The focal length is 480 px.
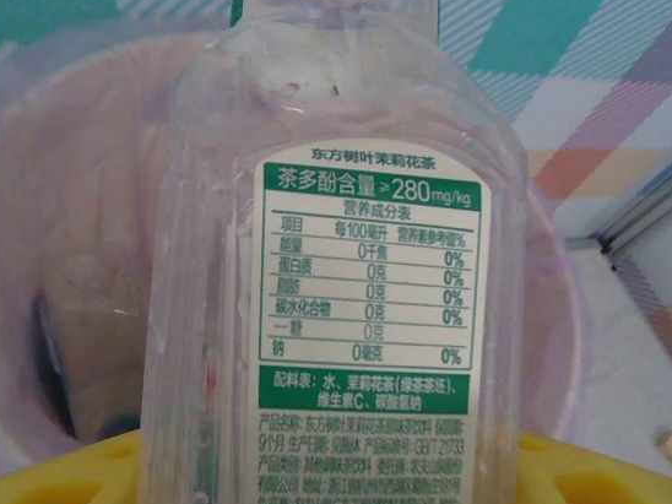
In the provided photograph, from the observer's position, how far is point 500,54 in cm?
40.0

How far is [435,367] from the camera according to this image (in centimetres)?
6.5

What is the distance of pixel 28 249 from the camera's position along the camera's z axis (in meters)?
0.218

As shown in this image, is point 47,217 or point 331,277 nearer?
point 331,277

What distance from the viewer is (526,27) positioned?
0.384m

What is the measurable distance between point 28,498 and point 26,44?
0.304 metres

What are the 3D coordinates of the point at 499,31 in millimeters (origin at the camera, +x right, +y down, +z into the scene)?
(125, -169, 380)

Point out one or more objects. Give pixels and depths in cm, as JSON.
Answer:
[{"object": "green-labelled bottle", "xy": [345, 292], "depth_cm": 6.3}]

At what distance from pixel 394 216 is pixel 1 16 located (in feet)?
1.015

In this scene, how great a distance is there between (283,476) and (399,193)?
0.130ft

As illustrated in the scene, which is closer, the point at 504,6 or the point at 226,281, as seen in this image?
the point at 226,281

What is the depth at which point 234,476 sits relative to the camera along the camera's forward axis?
0.059 metres

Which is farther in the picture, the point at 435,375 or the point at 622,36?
the point at 622,36

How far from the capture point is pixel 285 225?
0.063 meters

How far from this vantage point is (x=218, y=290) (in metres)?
0.062

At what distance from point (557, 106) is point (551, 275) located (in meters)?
0.302

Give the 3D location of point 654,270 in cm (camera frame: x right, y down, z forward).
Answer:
(46.9, 2.8, 72.7)

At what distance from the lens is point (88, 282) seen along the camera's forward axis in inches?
9.72
